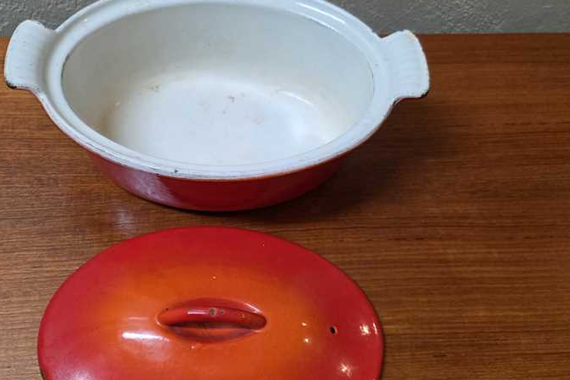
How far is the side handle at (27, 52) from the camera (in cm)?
45.7
